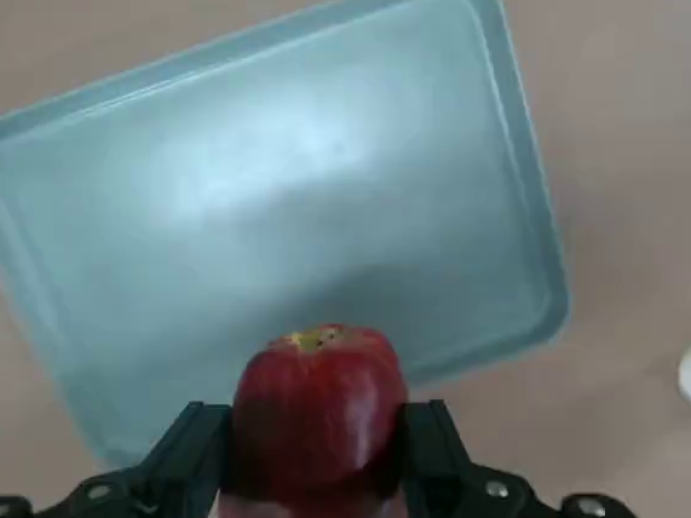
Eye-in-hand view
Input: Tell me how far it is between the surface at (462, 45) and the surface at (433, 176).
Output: 8.3 cm
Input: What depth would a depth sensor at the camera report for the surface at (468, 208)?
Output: 31.6 cm
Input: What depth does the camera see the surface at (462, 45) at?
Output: 29.8 cm
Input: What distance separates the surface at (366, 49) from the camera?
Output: 29.6 cm
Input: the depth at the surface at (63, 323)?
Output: 31.8 cm
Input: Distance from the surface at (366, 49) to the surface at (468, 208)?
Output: 12.2 cm
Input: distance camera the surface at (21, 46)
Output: 28.9 cm
